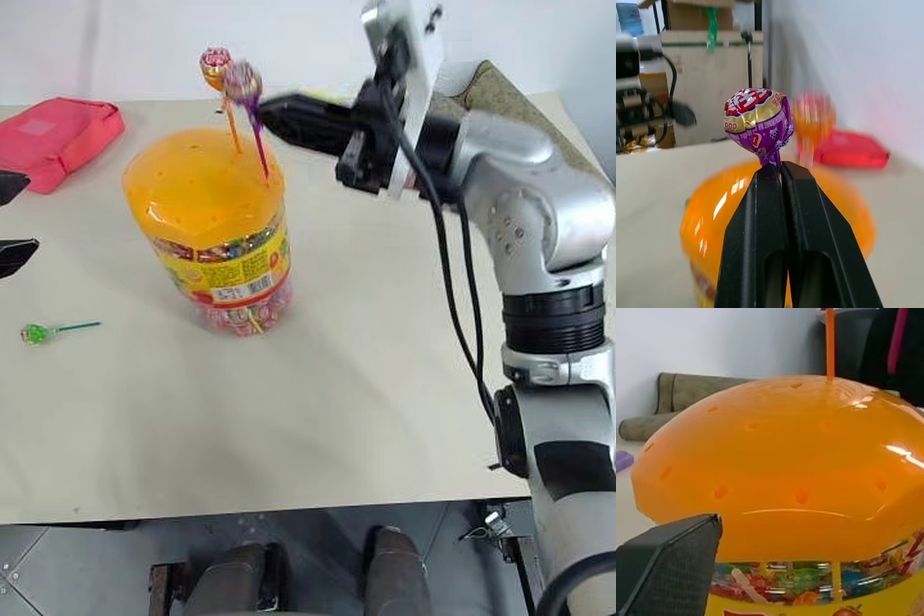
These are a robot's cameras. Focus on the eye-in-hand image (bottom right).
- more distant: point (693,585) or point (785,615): Point (785,615)
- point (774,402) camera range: 20.6 centimeters
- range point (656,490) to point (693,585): 11.1 centimeters
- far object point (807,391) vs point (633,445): Point (633,445)
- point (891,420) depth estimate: 19.4 centimeters
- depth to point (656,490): 19.6 centimeters
